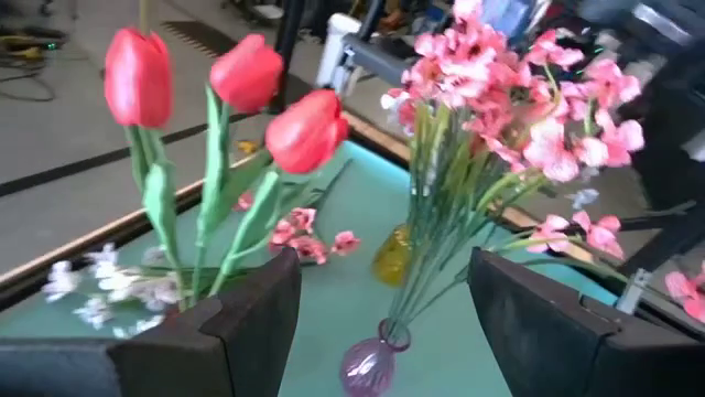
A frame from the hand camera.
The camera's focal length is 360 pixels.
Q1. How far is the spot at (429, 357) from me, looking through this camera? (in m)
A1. 0.490 m.

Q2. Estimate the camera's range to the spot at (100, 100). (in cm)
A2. 208.0 cm.

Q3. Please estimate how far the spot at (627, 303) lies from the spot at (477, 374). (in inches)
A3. 16.7 in.

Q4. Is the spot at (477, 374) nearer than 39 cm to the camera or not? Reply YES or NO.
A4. NO.

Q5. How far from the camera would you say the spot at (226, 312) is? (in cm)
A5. 6.6 cm.

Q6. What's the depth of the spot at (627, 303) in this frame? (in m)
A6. 0.701 m.

